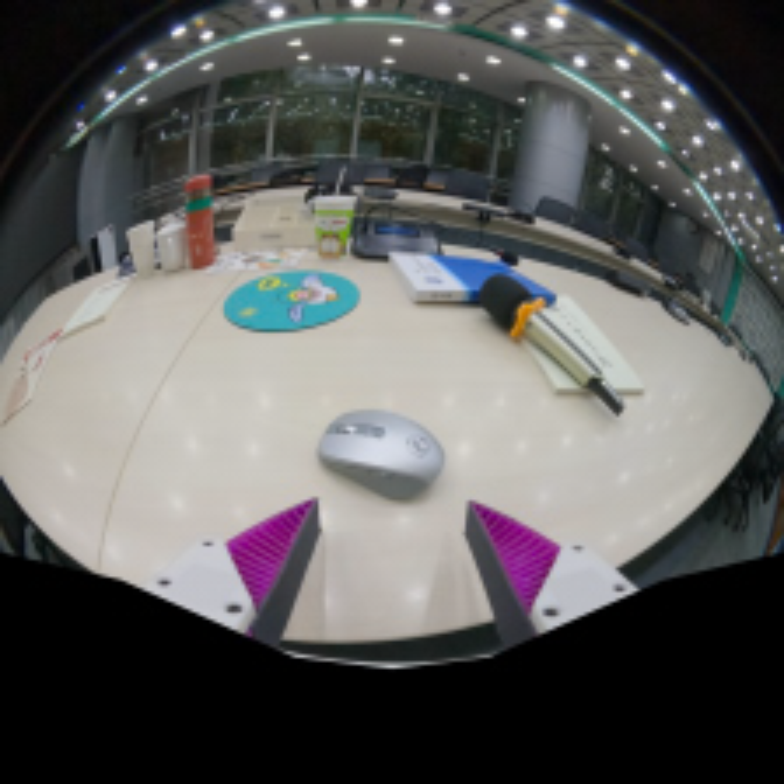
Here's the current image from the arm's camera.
I'm wondering whether the mouse near x=386, y=453 is less wide than 7 cm.
Yes
